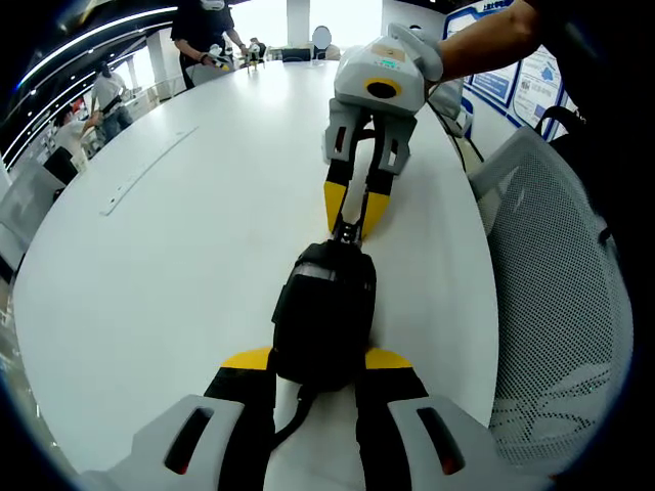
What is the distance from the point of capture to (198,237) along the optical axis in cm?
21.9

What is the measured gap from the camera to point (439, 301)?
0.19 meters

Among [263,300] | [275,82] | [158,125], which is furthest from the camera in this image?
[275,82]

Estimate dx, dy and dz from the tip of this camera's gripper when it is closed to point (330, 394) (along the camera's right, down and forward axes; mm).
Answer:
(1, 51, 20)

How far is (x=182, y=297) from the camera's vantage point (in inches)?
7.02

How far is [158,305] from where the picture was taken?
0.17 meters

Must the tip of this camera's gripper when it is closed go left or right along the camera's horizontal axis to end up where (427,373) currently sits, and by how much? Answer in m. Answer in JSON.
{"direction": "right", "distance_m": 0.086}

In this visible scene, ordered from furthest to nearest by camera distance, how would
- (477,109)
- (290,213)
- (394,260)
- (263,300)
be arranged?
(477,109) → (290,213) → (394,260) → (263,300)

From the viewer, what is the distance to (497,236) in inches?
9.61

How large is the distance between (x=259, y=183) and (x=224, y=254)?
113 millimetres

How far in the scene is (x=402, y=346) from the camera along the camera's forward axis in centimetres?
16.4

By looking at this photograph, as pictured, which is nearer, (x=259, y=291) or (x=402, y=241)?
(x=259, y=291)

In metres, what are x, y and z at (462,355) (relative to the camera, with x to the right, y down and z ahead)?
(0.131, 0.101, 0.155)

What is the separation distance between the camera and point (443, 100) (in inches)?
53.53

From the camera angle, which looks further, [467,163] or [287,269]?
[467,163]

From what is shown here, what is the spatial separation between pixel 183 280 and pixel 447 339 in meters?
0.27

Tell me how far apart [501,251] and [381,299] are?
207mm

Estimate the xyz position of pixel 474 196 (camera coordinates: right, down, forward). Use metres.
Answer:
(0.265, -0.090, 0.305)

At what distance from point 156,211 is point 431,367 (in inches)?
15.22

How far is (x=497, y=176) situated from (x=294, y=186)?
0.32 m

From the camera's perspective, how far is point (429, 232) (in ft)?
0.77

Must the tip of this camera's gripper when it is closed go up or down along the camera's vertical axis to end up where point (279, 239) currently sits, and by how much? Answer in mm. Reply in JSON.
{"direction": "up", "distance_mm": 67}

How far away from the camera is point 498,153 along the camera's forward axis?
0.784ft

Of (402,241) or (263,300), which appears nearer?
(263,300)

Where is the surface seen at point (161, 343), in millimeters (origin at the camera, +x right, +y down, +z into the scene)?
(-156, 91, 150)

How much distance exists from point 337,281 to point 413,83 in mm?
147

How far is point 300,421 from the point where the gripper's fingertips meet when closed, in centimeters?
6.9
